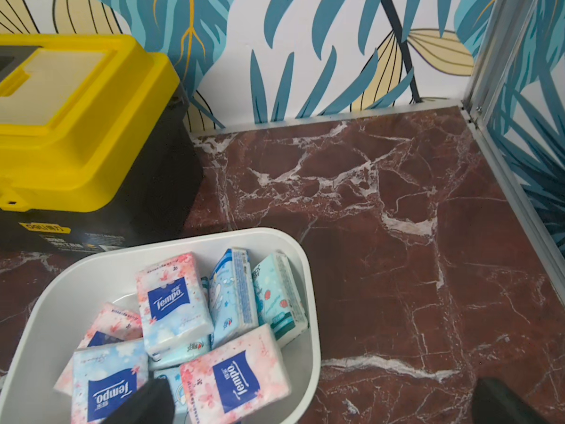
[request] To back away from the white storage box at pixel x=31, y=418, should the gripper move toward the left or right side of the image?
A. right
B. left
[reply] A
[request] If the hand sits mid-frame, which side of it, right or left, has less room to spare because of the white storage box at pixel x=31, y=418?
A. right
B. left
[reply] B
